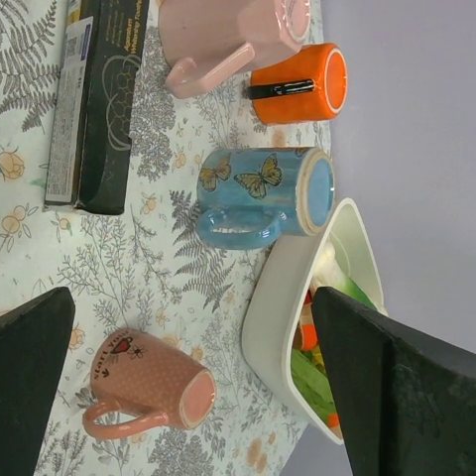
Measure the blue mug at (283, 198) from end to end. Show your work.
True size ≈ 13.4 cm
Edge pixels: (197, 198), (333, 198)
Apparent size = 333 − 197 = 136 px
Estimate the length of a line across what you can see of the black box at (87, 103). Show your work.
True size ≈ 4.9 cm
Edge pixels: (58, 100), (131, 109)
Apparent size = √((131 − 58)² + (109 − 100)²) = 74 px
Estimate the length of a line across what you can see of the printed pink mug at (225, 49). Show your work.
True size ≈ 11.6 cm
Edge pixels: (164, 49), (299, 49)
Apparent size = 299 − 164 = 135 px
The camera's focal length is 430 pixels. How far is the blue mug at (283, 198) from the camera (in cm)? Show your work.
Distance = focal length × true size ÷ apparent size = 430 × 13.4 ÷ 136 = 42.4 cm
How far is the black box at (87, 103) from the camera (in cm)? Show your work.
Distance = focal length × true size ÷ apparent size = 430 × 4.9 ÷ 74 = 28.5 cm
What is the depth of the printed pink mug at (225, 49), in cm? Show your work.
Distance = focal length × true size ÷ apparent size = 430 × 11.6 ÷ 135 = 36.9 cm
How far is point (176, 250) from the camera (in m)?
0.425
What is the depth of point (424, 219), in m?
0.670
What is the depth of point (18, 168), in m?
0.286
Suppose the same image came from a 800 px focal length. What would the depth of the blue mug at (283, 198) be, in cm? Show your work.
Distance = focal length × true size ÷ apparent size = 800 × 13.4 ÷ 136 = 78.8 cm
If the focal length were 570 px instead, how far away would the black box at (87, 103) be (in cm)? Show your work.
Distance = focal length × true size ÷ apparent size = 570 × 4.9 ÷ 74 = 37.7 cm
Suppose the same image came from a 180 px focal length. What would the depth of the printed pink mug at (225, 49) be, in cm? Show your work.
Distance = focal length × true size ÷ apparent size = 180 × 11.6 ÷ 135 = 15.5 cm
